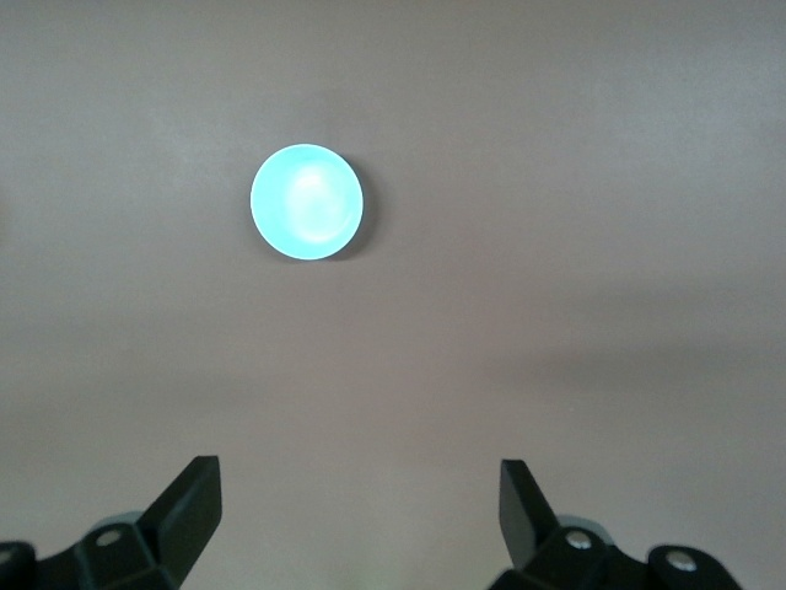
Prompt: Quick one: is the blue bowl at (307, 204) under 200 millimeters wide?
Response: Yes.

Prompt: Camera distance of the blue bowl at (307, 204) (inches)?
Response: 21.0 inches from the camera.

